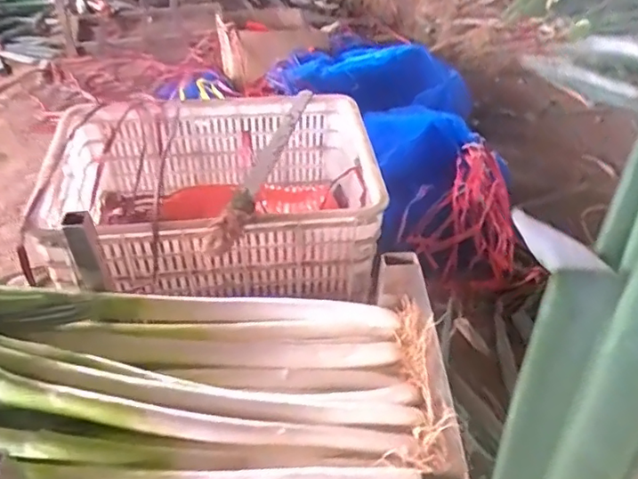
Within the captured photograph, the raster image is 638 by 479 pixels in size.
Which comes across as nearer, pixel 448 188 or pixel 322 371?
pixel 322 371

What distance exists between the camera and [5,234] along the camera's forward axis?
1.09 m

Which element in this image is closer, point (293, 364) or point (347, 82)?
point (293, 364)

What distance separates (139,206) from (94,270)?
1.533 ft

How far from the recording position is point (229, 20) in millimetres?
1419

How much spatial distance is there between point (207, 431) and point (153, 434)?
0.160 ft

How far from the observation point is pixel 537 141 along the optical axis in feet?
5.26

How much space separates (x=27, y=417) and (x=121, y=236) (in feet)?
1.09

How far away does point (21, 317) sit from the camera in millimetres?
603

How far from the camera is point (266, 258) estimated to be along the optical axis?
0.90 m

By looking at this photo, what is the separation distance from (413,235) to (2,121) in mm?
919

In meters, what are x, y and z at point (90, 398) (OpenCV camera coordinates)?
(-0.201, 0.140, 0.526)

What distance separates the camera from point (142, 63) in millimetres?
1457

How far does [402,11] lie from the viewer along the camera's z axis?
85.98 inches

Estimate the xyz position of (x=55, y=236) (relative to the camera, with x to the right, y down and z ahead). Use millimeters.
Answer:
(-342, -4, 776)

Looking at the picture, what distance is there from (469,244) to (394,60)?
23.94 inches

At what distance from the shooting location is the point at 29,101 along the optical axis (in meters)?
1.35

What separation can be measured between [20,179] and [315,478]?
3.148 ft

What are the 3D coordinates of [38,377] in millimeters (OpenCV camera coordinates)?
(-245, 121, 522)

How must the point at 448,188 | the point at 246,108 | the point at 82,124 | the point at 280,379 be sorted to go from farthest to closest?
the point at 448,188, the point at 246,108, the point at 82,124, the point at 280,379

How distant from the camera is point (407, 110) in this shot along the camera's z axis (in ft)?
4.40

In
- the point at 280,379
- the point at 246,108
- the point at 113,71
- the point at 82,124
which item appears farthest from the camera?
the point at 113,71
